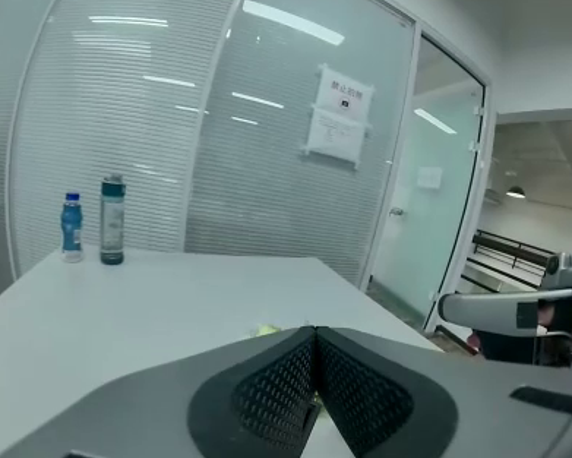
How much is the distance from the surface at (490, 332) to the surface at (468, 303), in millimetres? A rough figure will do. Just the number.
37
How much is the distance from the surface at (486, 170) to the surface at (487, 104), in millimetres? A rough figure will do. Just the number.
612
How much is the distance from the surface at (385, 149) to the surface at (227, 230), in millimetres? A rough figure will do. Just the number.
1013
